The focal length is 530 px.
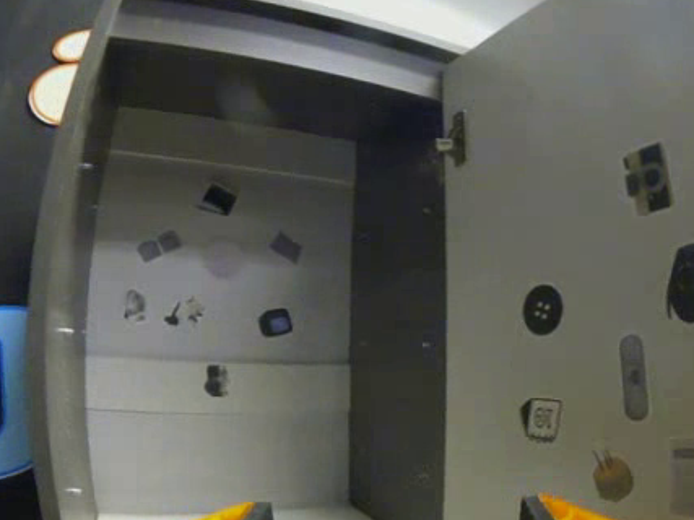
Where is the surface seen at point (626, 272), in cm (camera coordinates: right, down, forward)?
(17.4, 0.8, 29.1)

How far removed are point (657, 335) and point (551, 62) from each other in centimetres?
26.2

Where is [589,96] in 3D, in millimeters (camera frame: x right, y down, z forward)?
(175, -137, 333)

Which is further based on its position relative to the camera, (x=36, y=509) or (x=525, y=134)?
(x=36, y=509)

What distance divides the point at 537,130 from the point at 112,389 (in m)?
0.583

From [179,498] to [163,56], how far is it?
0.600m

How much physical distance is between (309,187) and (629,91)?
0.522 meters

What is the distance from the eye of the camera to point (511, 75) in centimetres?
42.4

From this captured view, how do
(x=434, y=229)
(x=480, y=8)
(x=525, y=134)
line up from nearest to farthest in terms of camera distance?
(x=525, y=134)
(x=434, y=229)
(x=480, y=8)

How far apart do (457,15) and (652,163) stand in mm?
1390

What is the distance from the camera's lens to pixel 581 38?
1.127 ft

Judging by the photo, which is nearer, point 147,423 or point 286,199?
point 147,423

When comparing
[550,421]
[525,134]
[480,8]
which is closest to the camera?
[550,421]

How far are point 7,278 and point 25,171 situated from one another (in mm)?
188

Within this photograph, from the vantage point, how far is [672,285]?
0.844 ft

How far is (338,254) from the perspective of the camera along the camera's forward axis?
2.491ft

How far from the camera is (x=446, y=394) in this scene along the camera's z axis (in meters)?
0.486

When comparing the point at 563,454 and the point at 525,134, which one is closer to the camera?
the point at 563,454

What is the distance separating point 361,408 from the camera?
26.43 inches

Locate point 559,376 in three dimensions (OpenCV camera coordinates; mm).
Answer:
(148, 93, 334)

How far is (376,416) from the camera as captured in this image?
2.073 feet

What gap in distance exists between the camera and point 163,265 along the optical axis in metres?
0.661

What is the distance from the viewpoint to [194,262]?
2.224ft
